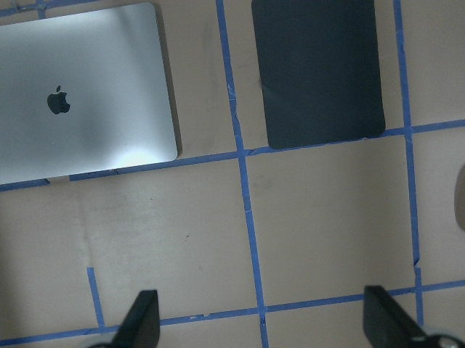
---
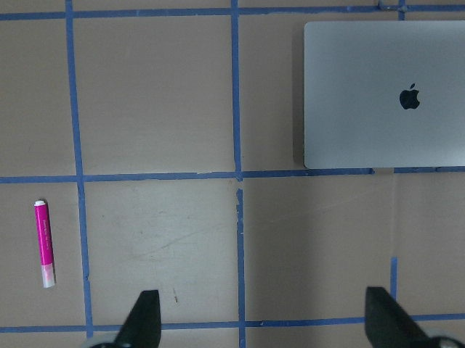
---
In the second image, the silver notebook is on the right.
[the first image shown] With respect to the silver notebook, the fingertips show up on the right side of the frame.
